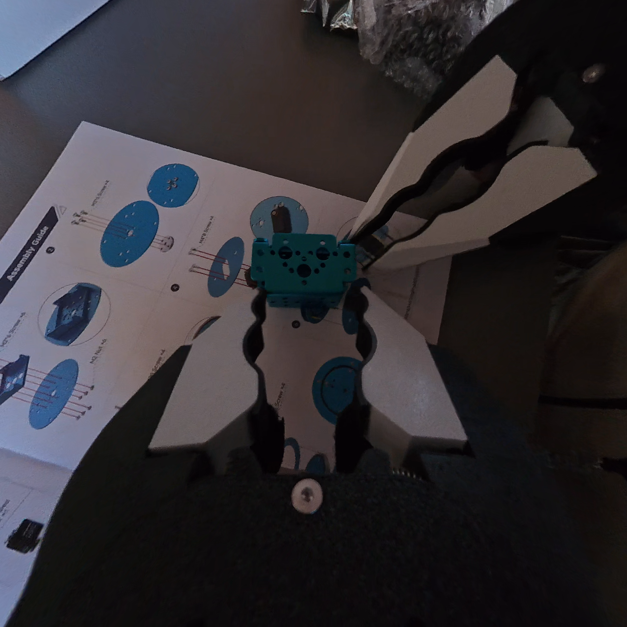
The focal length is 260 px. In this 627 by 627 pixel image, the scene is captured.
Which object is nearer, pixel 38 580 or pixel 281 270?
pixel 38 580

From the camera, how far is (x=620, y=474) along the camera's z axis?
0.137m

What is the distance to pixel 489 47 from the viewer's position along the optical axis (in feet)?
0.368

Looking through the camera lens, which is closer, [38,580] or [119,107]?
[38,580]

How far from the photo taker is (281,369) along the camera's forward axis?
0.157 m

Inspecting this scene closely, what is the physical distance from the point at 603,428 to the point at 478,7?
0.272 m

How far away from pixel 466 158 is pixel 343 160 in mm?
89

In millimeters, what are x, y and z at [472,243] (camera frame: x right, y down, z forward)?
(76, -33, 126)

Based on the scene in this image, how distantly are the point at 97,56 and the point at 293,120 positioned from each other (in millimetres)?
169

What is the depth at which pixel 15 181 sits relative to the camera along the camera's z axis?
0.180m

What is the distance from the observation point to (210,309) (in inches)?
6.47

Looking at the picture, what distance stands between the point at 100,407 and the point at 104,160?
17.0cm

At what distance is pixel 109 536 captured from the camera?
48 mm

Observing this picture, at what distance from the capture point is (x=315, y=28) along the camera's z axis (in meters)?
0.233

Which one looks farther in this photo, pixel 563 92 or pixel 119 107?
pixel 119 107

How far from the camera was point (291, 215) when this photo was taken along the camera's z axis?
184 millimetres

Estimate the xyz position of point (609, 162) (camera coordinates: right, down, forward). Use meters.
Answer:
(0.113, -0.058, 0.101)
